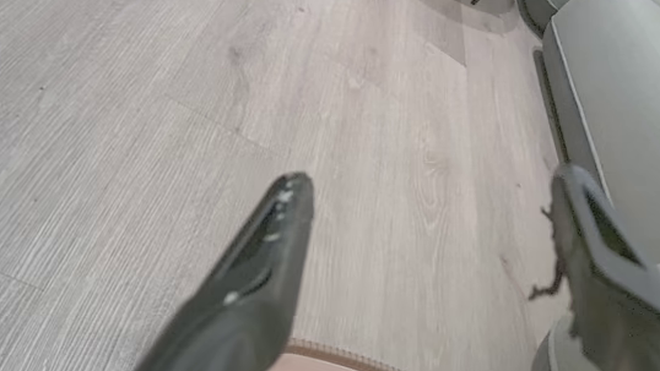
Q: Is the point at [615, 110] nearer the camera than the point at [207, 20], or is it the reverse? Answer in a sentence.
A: Of the point at [615, 110] and the point at [207, 20], nearest the camera position is the point at [207, 20].
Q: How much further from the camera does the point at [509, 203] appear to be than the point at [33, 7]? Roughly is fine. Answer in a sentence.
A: The distance from the camera to the point at [509, 203] exceeds that to the point at [33, 7] by 0.34 m.
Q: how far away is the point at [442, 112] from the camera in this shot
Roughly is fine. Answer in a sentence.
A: In camera coordinates, the point at [442, 112] has a depth of 1.21 m.
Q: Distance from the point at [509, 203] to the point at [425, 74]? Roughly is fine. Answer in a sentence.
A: Measured point to point, the point at [425, 74] and the point at [509, 203] are 0.34 m apart.
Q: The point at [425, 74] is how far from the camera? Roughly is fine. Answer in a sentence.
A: In camera coordinates, the point at [425, 74] has a depth of 1.26 m.
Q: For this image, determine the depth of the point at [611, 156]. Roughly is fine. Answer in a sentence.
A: The distance between the lens and the point at [611, 156] is 1.20 m.
